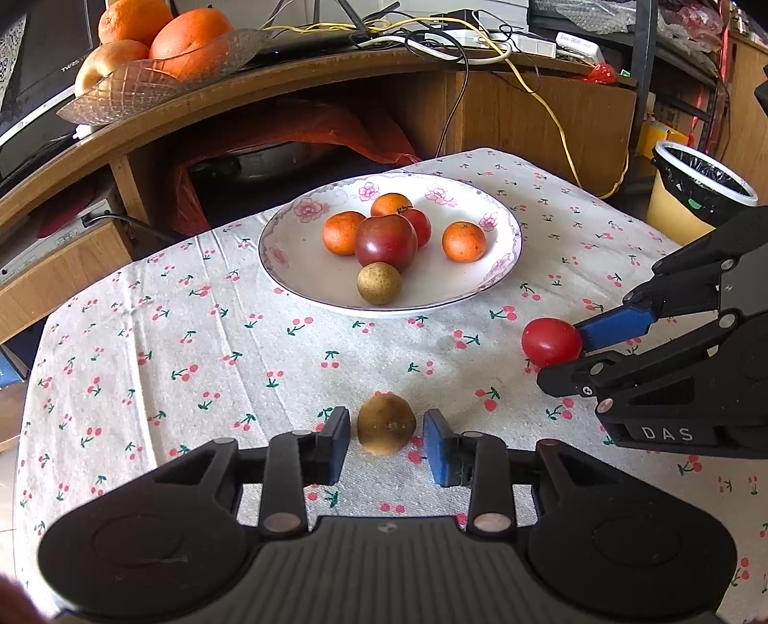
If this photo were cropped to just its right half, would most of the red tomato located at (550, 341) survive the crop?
yes
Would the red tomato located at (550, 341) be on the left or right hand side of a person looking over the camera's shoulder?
right
